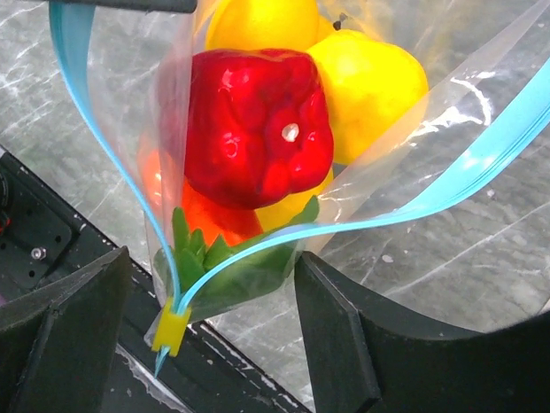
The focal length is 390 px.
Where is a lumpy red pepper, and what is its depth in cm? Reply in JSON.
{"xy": [258, 126], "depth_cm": 15.4}
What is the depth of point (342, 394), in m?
0.091
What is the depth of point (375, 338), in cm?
7.0
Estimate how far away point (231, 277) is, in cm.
13.3
